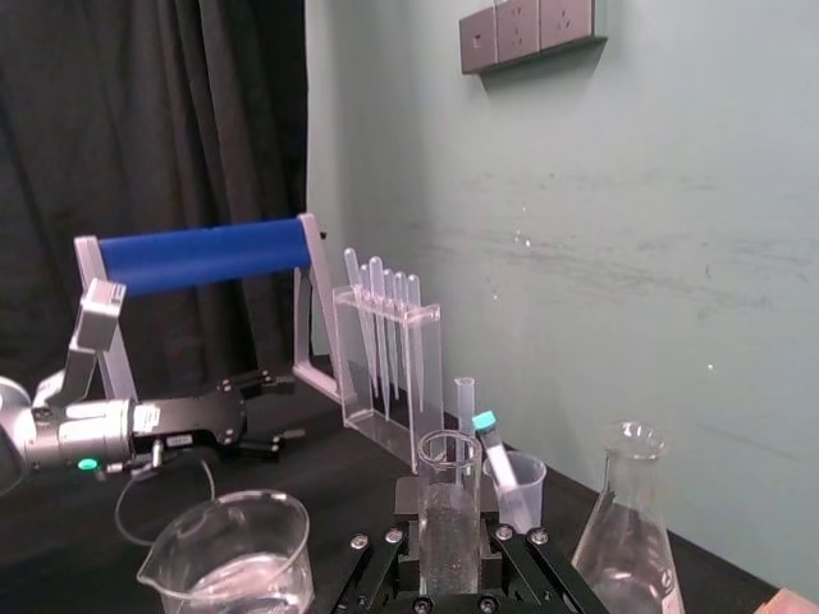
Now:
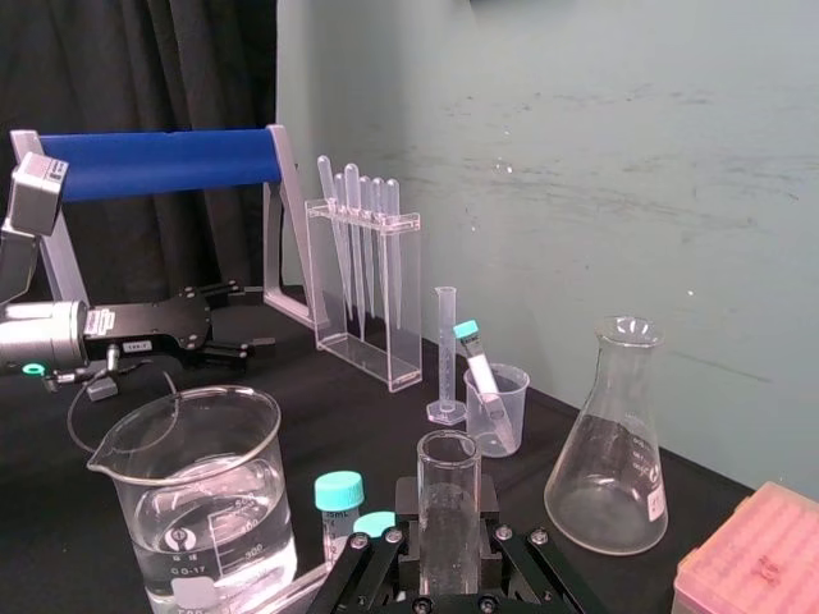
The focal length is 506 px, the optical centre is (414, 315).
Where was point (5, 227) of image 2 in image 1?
[72, 345]
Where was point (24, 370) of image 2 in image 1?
[80, 466]
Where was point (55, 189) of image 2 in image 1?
[116, 313]
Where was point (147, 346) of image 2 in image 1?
[188, 439]
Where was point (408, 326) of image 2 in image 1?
[431, 410]
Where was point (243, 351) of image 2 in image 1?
[275, 444]
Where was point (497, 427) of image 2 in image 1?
[515, 515]
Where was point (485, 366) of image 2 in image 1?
[503, 457]
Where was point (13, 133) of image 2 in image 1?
[76, 241]
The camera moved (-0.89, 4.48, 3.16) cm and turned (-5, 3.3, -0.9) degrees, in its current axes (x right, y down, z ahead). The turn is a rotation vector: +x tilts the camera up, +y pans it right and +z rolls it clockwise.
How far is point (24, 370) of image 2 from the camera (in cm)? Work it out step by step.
In image 1: (80, 466)
Lens distortion: small
Corrected for the turn = (80, 466) rotated by (5, -3.3, 0.9) degrees = (42, 419)
Shift in y = 419 − 370 = 49 px
Pixels from centre = 419 − 315 = 104 px
Depth = (focal length × move down − pixels from centre × move ahead) ÷ shift = (506 × 4.48 − 104 × 3.16) ÷ 49 = (2266.88 − 328.64) ÷ 49 = 1938.24 ÷ 49 = 39.6 cm
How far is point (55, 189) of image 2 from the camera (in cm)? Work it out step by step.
In image 1: (116, 313)
Lens distortion: small
Corrected for the turn = (116, 313) rotated by (5, -3.3, 0.9) degrees = (74, 263)
Shift in y = 263 − 189 = 74 px
Pixels from centre = 263 − 315 = -52 px
Depth = (focal length × move down − pixels from centre × move ahead) ÷ shift = (506 × 4.48 − (-52) × 3.16) ÷ 74 = (2266.88 − (-164.32)) ÷ 74 = 2431.2 ÷ 74 = 32.9 cm
